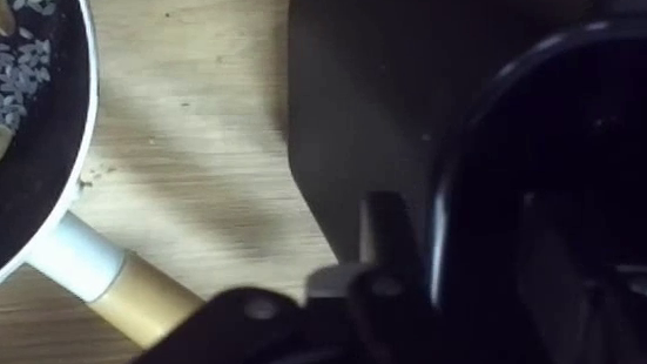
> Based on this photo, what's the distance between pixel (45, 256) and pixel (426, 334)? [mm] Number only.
187
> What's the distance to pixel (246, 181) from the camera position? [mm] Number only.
348
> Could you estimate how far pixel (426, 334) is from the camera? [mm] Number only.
109
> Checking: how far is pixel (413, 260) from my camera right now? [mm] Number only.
139
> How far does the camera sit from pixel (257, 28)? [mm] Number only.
321
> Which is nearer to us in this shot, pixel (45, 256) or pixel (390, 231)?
pixel (390, 231)
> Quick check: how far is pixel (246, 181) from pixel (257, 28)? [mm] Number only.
63
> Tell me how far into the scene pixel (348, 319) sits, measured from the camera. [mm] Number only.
123
